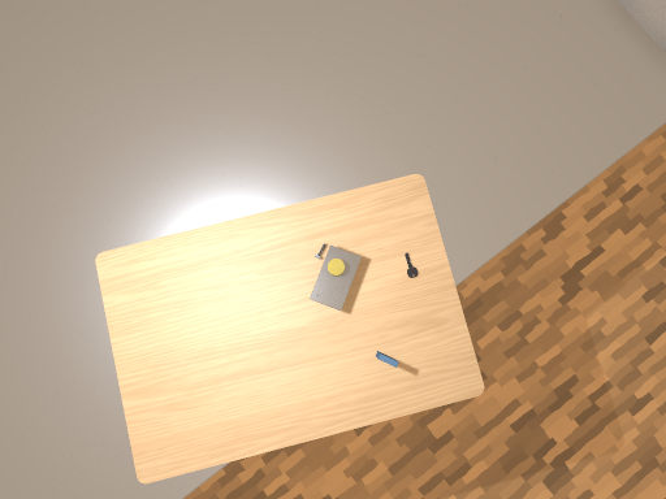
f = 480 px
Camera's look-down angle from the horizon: 83°
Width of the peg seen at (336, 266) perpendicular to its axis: 3.1 cm
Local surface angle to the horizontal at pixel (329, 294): 0°
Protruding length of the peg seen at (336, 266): 1.9 cm
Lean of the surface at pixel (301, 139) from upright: 90°
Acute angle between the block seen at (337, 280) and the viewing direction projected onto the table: 23°
